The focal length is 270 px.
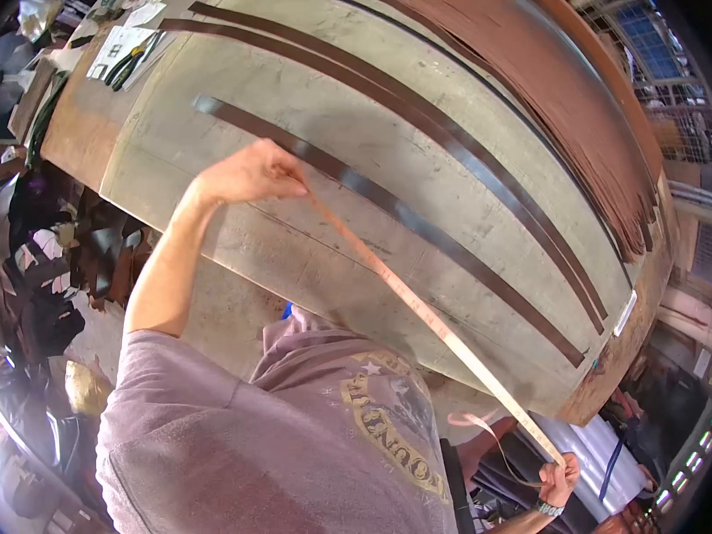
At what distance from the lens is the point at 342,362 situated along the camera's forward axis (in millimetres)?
361

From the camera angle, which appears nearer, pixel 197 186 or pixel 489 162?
pixel 197 186

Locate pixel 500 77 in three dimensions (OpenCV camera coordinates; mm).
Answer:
(295, -377, 391)

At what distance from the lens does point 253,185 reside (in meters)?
0.290

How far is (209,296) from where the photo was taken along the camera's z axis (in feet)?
4.243

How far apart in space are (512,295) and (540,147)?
0.339 metres

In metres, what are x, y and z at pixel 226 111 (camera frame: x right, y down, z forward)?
(-0.212, -0.268, 0.371)

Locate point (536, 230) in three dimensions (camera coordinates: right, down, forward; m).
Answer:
(0.400, -0.084, 0.503)

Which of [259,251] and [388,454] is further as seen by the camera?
[259,251]

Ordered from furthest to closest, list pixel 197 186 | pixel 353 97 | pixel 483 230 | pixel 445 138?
pixel 483 230 → pixel 445 138 → pixel 353 97 → pixel 197 186

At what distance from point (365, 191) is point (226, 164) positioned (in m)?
0.234

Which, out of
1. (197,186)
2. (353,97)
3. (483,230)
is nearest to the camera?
(197,186)

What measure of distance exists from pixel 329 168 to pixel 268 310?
106.0 centimetres

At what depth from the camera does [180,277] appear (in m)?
0.283

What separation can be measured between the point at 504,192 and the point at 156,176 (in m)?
0.663

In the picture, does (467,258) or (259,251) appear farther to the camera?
(467,258)

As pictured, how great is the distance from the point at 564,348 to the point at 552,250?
0.332 meters

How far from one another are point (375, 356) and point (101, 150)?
0.693 metres

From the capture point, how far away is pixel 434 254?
1.602ft

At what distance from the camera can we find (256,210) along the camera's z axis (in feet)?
1.396

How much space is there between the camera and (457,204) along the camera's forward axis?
47.0 cm

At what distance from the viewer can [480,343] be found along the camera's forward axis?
1.815 feet

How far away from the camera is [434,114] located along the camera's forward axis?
42.0cm
